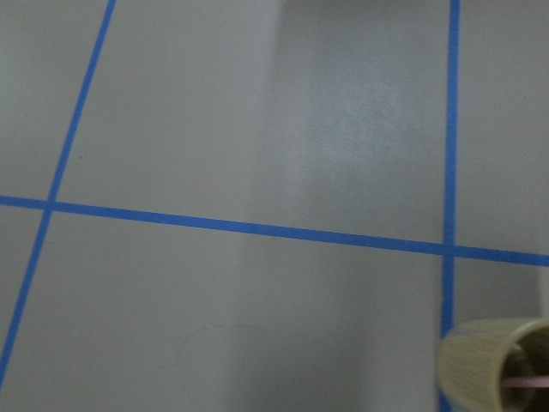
Report the depth value at point <471, 161>. No need to be exact.
around 37 cm
Quick one: depth of point <274, 72>? No need to be exact.
around 43 cm
Camera distance of point <351, 134>? No need to be exact.
around 39 cm
Which sits further from the lens, point <344, 360> or point <165, 72>?
point <165, 72>
I need the actual distance from point <351, 134> to point <165, 72>, not the on-screen one. No need to be exact.
around 22 cm
camera to point <396, 39> distance pls
No need to be exact.
around 42 cm
Give me the range from the camera to point <203, 187>. No need to be exact.
around 40 cm
